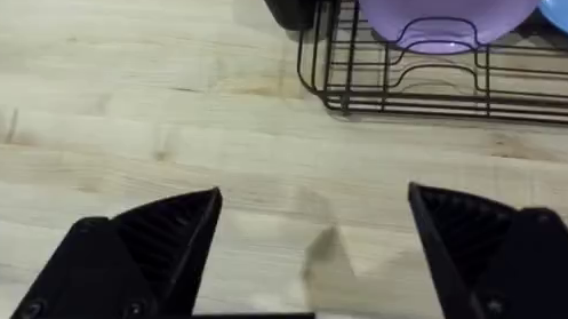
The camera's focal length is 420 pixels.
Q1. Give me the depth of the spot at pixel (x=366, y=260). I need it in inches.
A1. Approximately 16.8 in.

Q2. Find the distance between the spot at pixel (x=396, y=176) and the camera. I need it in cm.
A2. Somewhere near 44.4 cm.

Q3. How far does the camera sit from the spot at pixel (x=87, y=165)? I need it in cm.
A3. I'd estimate 50.9 cm.

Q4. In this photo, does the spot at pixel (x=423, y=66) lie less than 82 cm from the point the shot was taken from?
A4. Yes

